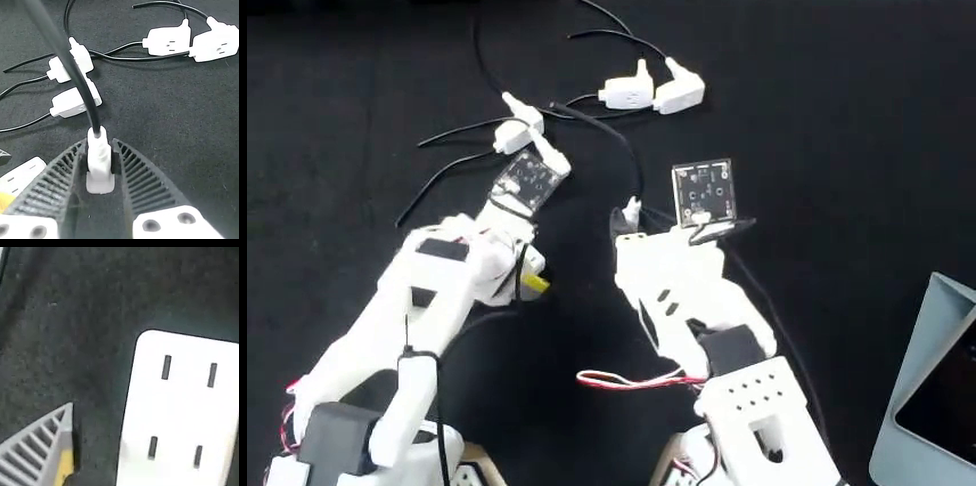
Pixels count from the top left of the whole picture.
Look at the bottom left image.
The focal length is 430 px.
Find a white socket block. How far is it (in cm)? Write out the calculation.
Position in the image: (181, 427)
Edge pixels: (122, 426), (234, 445)
Apparent size = √((234 - 122)² + (445 - 426)²) = 114 px
True size ≈ 3.0 cm
Depth = focal length · true size / apparent size = 430 · 3.0 / 114 = 11.3 cm
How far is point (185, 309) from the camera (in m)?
0.131
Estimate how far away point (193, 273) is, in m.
0.130
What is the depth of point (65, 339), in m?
0.139
